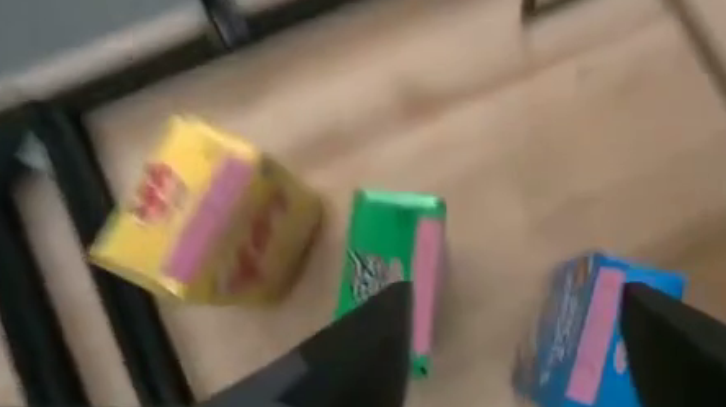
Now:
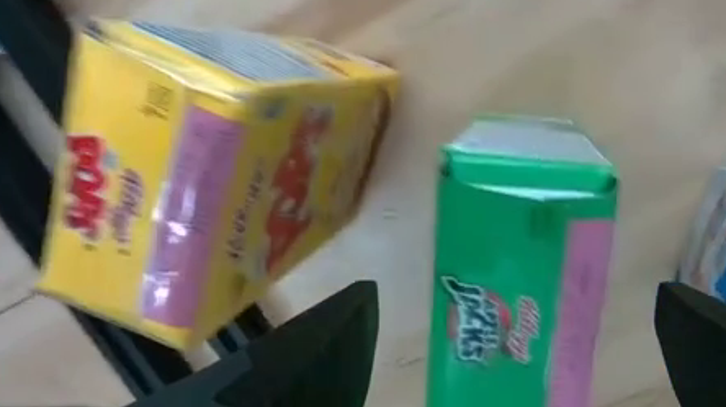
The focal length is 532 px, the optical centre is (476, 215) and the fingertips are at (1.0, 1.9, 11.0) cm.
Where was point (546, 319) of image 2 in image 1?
[406, 270]
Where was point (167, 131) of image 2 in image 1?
[210, 164]
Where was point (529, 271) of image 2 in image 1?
[397, 244]
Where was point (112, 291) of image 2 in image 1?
[146, 257]
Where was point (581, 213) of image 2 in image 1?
[425, 214]
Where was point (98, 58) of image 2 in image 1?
[182, 128]
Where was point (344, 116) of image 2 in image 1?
[295, 212]
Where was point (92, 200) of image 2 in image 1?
[153, 198]
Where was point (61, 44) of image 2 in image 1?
[95, 175]
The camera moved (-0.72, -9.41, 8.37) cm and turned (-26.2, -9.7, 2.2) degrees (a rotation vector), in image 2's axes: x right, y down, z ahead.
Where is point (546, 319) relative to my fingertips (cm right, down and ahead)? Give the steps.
Match in image 1: (406, 270)
Lens distortion: small
Without the rotation = (406, 270) rotated by (26.2, 9.7, -2.2) degrees = (494, 19)
Parallax in y = 19 - 319 = -300 px
Pixels from centre = 19 - 215 = -196 px
Depth = (focal length · move down - pixels from centre · move ahead) / parallax = (532 · (-9.41) - (-196) · 8.37) / (-300) = (-5006.12 - (-1640.52)) / (-300) = -3365.6 / (-300) = 11.2 cm
Right of the camera = (x - centre x) · depth / focal length = (546 - 476) · 11.2 / 532 = 1.5 cm
Down from the camera = (y - centre y) · depth / focal length = (319 - 215) · 11.2 / 532 = 2.2 cm
From the fingertips = (right, down, depth) - fingertips = (1.5, 2.2, 11.2) - (1.0, 1.9, 11.0) = (0.5, 0.3, 0.2) cm
Between the fingers? yes
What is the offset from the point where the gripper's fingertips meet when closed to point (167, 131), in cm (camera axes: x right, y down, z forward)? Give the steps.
Match in image 1: (210, 164)
Lens distortion: small
Without the rotation = (210, 164) rotated by (26.2, 9.7, -2.2) degrees = (278, -88)
Parallax in y = -88 - 131 = -219 px
Pixels from centre = -88 - 215 = -303 px
Depth = (focal length · move down - pixels from centre · move ahead) / parallax = (532 · (-9.41) - (-303) · 8.37) / (-219) = (-5006.12 - (-2536.11)) / (-219) = -2470.01 / (-219) = 11.3 cm
Right of the camera = (x - centre x) · depth / focal length = (167 - 476) · 11.3 / 532 = -6.6 cm
Down from the camera = (y - centre y) · depth / focal length = (131 - 215) · 11.3 / 532 = -1.8 cm
From the fingertips = (right, down, depth) - fingertips = (-6.6, -1.8, 11.3) - (1.0, 1.9, 11.0) = (-7.6, -3.7, 0.3) cm
Between the fingers? no
